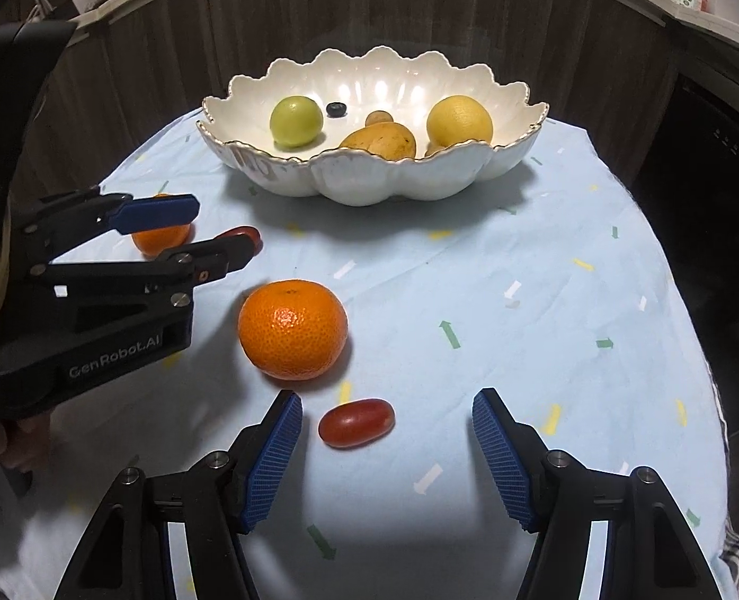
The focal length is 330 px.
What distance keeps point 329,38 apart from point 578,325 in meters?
0.66

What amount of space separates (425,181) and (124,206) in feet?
0.52

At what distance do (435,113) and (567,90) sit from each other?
0.51 metres

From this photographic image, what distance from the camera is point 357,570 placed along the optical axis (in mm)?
92

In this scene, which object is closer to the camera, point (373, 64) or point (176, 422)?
point (176, 422)

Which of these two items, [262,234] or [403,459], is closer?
[403,459]

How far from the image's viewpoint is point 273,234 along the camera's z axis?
0.667 feet

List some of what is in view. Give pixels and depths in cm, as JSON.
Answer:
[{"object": "small mandarin", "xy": [162, 238], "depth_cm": 18.1}, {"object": "white scalloped bowl", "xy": [397, 181], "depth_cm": 16.8}, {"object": "light blue patterned cloth", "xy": [541, 314], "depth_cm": 16.0}, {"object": "large mandarin", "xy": [293, 328], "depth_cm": 12.1}]

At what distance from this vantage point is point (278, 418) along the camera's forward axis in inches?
3.86

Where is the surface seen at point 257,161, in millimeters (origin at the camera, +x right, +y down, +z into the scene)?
(-62, -76, 161)

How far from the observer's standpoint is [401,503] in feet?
0.36

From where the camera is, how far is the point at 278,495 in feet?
0.37

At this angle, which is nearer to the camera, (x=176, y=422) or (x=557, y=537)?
(x=557, y=537)

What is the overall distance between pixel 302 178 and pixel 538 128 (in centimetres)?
14.5

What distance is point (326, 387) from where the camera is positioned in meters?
0.14

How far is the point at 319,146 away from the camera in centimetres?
26.4

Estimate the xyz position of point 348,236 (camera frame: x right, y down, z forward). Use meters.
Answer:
(-0.013, -0.039, 0.199)

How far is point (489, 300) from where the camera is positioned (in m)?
0.17
